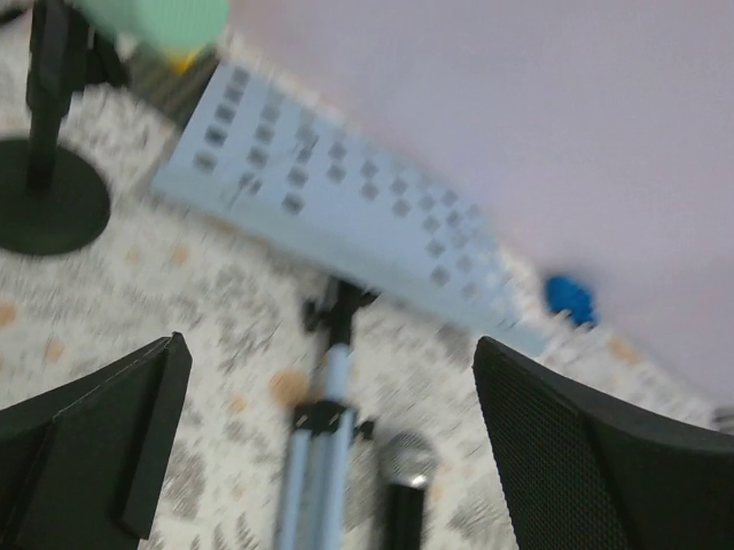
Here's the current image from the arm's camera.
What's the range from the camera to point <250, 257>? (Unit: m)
Approximately 0.474m.
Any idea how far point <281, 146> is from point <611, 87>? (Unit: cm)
35.3cm or so.
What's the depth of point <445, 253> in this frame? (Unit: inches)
Depth: 21.9in.
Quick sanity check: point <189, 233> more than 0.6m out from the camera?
No
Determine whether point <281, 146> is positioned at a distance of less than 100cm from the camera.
Yes
